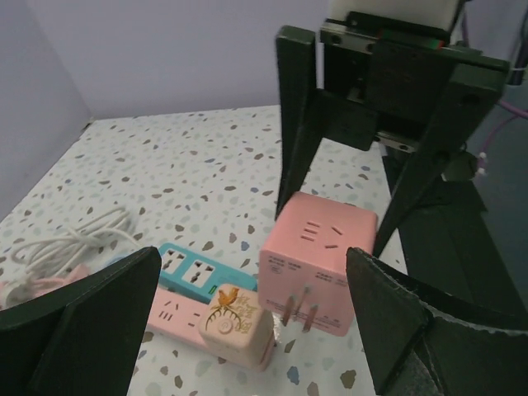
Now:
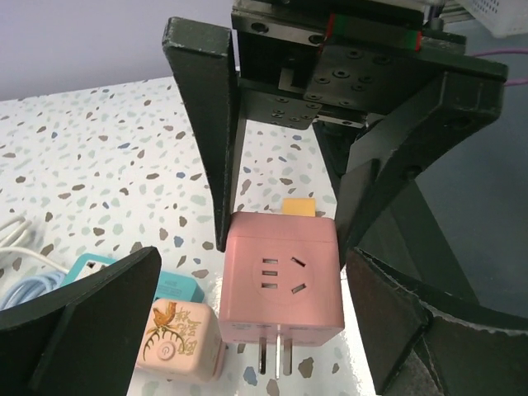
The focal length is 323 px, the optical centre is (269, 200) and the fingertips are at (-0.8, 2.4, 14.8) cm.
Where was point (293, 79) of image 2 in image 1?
[359, 94]
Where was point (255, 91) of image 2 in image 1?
[328, 99]
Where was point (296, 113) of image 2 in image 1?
[360, 126]
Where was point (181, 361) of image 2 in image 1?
[236, 337]
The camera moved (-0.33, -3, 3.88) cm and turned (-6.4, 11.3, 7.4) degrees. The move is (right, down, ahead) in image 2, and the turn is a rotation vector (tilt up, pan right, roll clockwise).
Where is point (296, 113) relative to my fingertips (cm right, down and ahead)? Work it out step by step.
Match in image 1: (360, 126)
Lens distortion: small
Corrected for the turn = (360, 126) rotated by (6.4, -11.3, -7.4) degrees = (284, 83)
Parallax in y = 83 - 113 = -30 px
Pixels from centre = 83 - 200 = -117 px
Depth = (focal length · move down - pixels from centre · move ahead) / parallax = (323 · (-3) - (-117) · 3.88) / (-30) = (-969 - (-453.96)) / (-30) = -515.04 / (-30) = 17.2 cm
Right of the camera = (x - centre x) · depth / focal length = (296 - 269) · 17.2 / 323 = 1.4 cm
Down from the camera = (y - centre y) · depth / focal length = (113 - 200) · 17.2 / 323 = -4.6 cm
Offset = (right, down, depth) - fingertips = (1.4, -4.6, 17.2) - (-0.8, 2.4, 14.8) = (2.2, -7.0, 2.4) cm
Between the fingers? no
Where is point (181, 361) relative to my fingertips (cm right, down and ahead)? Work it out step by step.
Match in image 1: (236, 337)
Lens distortion: small
Corrected for the turn = (236, 337) rotated by (6.4, -11.3, -7.4) degrees = (188, 307)
Parallax in y = 307 - 361 = -54 px
Pixels from centre = 307 - 200 = 107 px
Depth = (focal length · move down - pixels from centre · move ahead) / parallax = (323 · (-3) - 107 · 3.88) / (-54) = (-969 - 415.16) / (-54) = -1384.16 / (-54) = 25.6 cm
Right of the camera ≈ -7.1 cm
Down from the camera ≈ 12.9 cm
Offset = (right, down, depth) - fingertips = (-7.1, 12.9, 25.6) - (-0.8, 2.4, 14.8) = (-6.3, 10.5, 10.8) cm
Between the fingers? no
